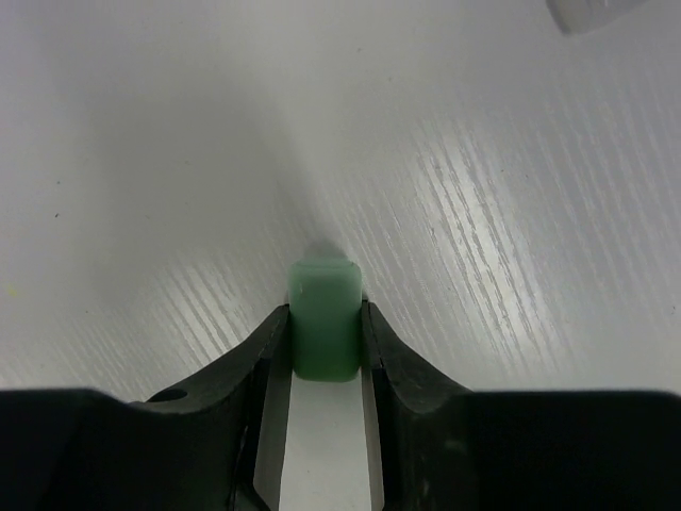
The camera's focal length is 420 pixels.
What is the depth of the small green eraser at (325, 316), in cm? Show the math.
Actual size ~ 4.0 cm
Opposite edges: (325, 259), (325, 380)
Size in pixels = 380 - 259 = 121 px
Distance = focal length * actual size / size in pixels = 420 * 4.0 / 121 = 13.9 cm
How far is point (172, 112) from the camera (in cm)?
13.4
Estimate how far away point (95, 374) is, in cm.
15.4
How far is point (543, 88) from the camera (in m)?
0.134
